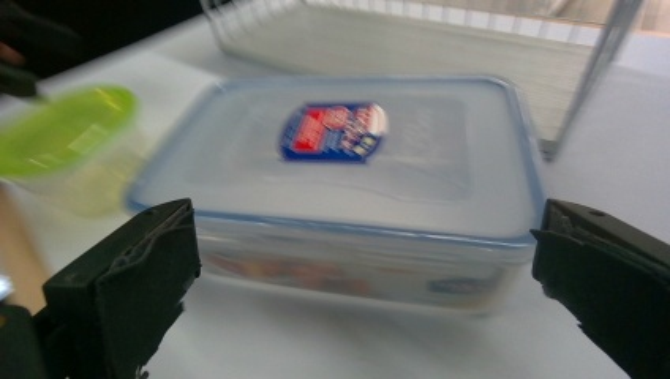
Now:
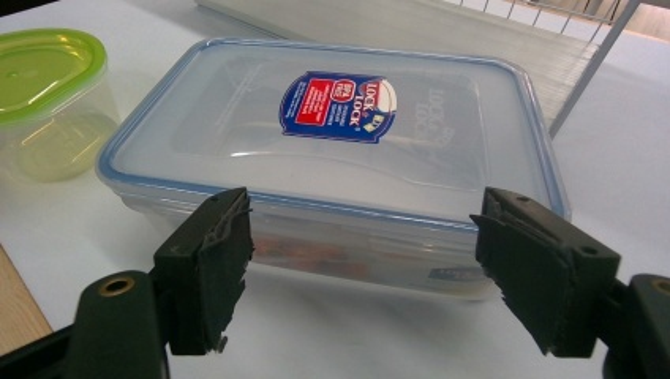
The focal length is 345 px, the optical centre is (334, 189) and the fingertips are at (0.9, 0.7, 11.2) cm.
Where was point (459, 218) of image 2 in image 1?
[448, 230]
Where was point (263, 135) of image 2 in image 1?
[264, 164]
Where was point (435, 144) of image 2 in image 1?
[422, 161]
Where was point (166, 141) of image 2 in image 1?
[181, 175]
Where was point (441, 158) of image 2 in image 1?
[429, 174]
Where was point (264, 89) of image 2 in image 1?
[266, 122]
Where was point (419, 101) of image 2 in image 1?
[407, 122]
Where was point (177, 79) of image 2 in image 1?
[193, 120]
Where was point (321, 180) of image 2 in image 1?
[314, 202]
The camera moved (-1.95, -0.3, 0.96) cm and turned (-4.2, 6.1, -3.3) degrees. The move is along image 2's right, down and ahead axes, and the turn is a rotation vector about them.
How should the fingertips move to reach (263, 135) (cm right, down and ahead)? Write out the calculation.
Same point in image 1: (264, 164)
Lens distortion: small
With the camera's turn undone = (264, 164) rotated by (4.2, -6.1, 3.3) degrees = (226, 132)
Disparity in x = 226 − 263 = -37 px
Pixels from centre = 226 − 334 = -108 px
Depth = (focal length × move right − pixels from centre × move ahead) ÷ disparity = (345 × (-1.95) − (-108) × 0.96) ÷ (-37) = (-672.75 − (-103.68)) ÷ (-37) = -569.07 ÷ (-37) = 15.4 cm
Right of the camera = (x − centre x) × depth ÷ focal length = (263 − 334) × 15.4 ÷ 345 = -3.2 cm
Down from the camera = (y − centre y) × depth ÷ focal length = (135 − 189) × 15.4 ÷ 345 = -2.4 cm
Offset = (right, down, depth) − fingertips = (-3.2, -2.4, 15.4) − (0.9, 0.7, 11.2) = (-4.1, -3.1, 4.2) cm
Between the fingers? no
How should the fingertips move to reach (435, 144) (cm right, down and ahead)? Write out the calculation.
Same point in image 1: (422, 161)
Lens distortion: small
With the camera's turn undone = (422, 161) rotated by (4.2, -6.1, 3.3) degrees = (386, 140)
Disparity in x = 386 − 435 = -49 px
Pixels from centre = 386 − 334 = 52 px
Depth = (focal length × move right − pixels from centre × move ahead) ÷ disparity = (345 × (-1.95) − 52 × 0.96) ÷ (-49) = (-672.75 − 49.92) ÷ (-49) = -722.67 ÷ (-49) = 14.7 cm
Right of the camera = (x − centre x) × depth ÷ focal length = (435 − 334) × 14.7 ÷ 345 = 4.3 cm
Down from the camera = (y − centre y) × depth ÷ focal length = (144 − 189) × 14.7 ÷ 345 = -1.9 cm
Offset = (right, down, depth) − fingertips = (4.3, -1.9, 14.7) − (0.9, 0.7, 11.2) = (3.4, -2.6, 3.5) cm
Between the fingers? no
